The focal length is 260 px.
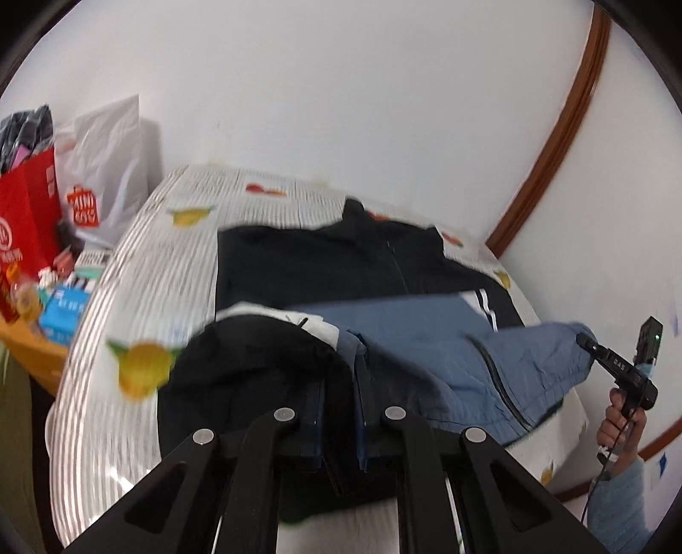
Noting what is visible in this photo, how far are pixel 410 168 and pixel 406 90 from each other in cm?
18.8

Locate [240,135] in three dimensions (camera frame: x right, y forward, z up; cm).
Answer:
(-19.2, 43.1, 31.6)

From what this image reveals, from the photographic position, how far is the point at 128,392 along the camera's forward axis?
15.4 centimetres

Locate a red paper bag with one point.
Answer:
(25, 230)

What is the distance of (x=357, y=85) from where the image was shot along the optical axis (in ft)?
1.29

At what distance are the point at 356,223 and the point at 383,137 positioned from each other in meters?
0.24

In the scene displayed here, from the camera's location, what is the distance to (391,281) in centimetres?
37.0

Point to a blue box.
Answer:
(64,307)

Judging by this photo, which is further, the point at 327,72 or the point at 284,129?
the point at 284,129

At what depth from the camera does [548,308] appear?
2.059 feet

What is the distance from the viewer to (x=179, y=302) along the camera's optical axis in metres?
0.23

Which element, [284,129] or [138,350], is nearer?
[138,350]

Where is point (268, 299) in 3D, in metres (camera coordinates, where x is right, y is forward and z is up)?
(-0.068, 0.259, -0.006)

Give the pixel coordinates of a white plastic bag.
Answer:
[102,170]

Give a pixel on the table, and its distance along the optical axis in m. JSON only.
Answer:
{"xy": [127, 298], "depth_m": 0.209}

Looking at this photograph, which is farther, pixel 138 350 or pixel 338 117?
pixel 338 117

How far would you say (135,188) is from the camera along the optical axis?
0.38m

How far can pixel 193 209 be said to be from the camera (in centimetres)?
33.7

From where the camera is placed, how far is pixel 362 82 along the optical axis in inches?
15.38

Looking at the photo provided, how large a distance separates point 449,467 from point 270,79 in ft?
1.85

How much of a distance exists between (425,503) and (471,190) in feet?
2.42
